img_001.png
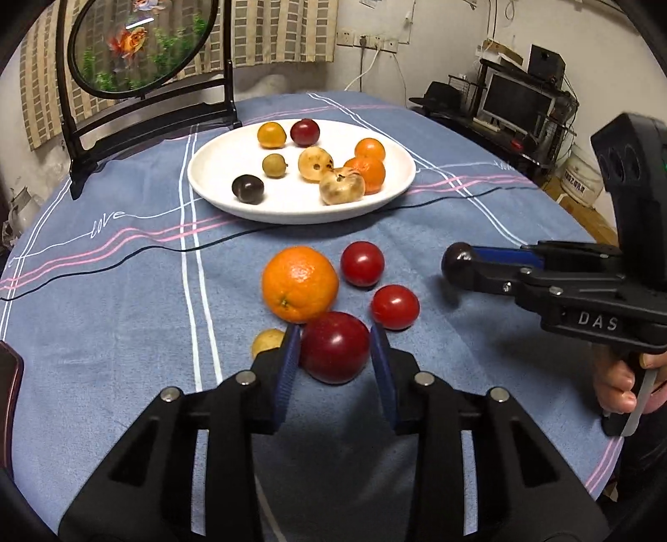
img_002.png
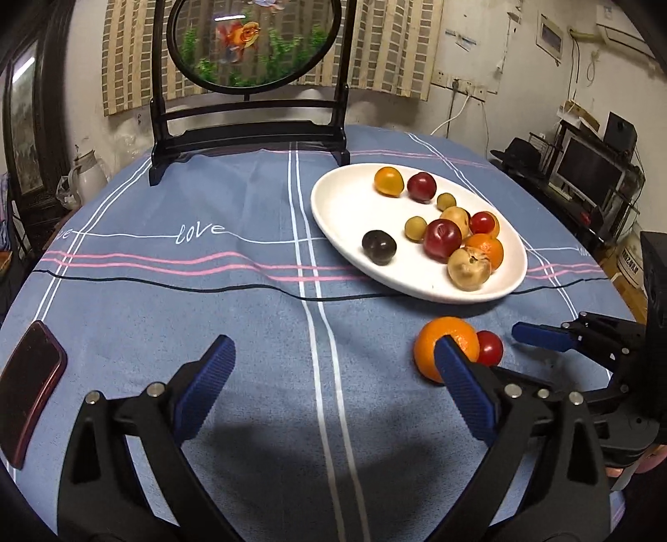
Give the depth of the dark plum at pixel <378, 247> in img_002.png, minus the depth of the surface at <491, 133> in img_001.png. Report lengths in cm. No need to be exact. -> -63
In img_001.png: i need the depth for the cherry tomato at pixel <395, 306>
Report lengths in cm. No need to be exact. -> 15
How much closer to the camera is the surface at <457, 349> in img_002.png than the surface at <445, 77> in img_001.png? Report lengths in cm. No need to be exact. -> 102
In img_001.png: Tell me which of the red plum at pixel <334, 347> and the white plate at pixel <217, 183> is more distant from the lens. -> white plate
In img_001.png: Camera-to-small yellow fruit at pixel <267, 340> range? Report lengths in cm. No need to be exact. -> 13
